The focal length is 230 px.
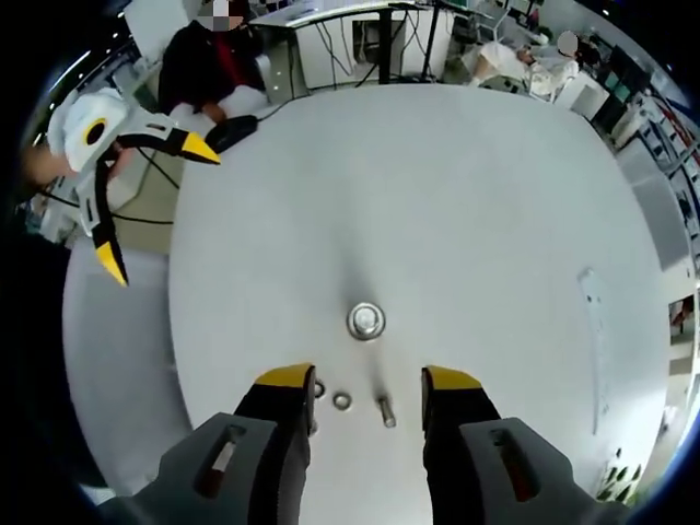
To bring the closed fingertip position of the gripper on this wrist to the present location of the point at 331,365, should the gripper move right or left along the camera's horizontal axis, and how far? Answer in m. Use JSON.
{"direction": "left", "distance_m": 0.030}

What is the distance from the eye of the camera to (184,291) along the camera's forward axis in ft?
0.786

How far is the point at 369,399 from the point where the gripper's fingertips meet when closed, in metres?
0.103

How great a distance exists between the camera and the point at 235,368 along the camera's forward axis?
0.213m

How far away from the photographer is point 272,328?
0.740ft

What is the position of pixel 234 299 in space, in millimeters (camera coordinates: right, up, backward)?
(-139, -35, -236)

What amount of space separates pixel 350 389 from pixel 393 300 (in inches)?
3.95

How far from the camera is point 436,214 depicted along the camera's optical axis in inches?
10.20

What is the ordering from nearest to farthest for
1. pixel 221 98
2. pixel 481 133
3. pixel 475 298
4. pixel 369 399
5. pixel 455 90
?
pixel 369 399 → pixel 475 298 → pixel 481 133 → pixel 455 90 → pixel 221 98

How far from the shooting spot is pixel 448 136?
0.300 m

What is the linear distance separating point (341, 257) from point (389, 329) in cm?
9.0

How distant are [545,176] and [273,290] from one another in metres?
0.454

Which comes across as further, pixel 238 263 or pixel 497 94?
pixel 497 94

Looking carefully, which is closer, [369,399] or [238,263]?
[369,399]

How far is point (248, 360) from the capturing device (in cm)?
21.6

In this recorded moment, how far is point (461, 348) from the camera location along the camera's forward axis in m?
0.214

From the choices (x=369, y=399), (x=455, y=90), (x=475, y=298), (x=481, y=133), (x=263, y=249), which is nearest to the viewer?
(x=369, y=399)

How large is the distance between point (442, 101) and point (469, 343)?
16.13 inches

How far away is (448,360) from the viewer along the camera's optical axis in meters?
0.211

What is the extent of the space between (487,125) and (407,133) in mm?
170

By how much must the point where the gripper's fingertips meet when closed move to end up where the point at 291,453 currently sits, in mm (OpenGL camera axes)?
(-26, -1, 68)

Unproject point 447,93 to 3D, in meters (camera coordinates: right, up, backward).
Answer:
(0.179, 0.347, -0.341)

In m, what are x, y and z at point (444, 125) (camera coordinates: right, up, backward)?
(0.141, 0.232, -0.309)

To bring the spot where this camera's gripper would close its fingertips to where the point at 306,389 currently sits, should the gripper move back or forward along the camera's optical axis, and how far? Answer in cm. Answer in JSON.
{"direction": "back", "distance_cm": 4.0}

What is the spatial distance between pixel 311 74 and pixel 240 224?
1508mm

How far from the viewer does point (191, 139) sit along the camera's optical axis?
16.4 cm
